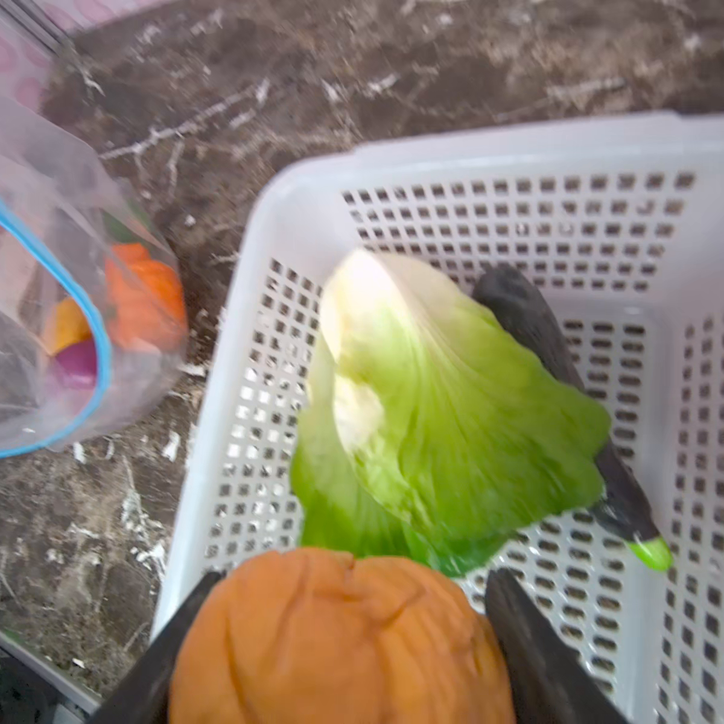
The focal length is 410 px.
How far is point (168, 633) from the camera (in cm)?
7.4
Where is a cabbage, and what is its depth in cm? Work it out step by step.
Location: (438, 414)
Edges: (308, 393), (600, 448)
Size in the image = √((600 − 308)² + (448 − 393)²) = 297 px
True size ≈ 13.6 cm
Distance = focal length × true size / size in the image = 410 × 13.6 / 297 = 18.8 cm
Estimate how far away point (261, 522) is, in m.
0.250
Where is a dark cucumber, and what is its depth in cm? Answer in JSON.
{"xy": [533, 320], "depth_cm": 22.0}
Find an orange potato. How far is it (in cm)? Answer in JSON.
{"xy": [339, 640], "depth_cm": 6.7}
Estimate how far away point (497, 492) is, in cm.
16.2
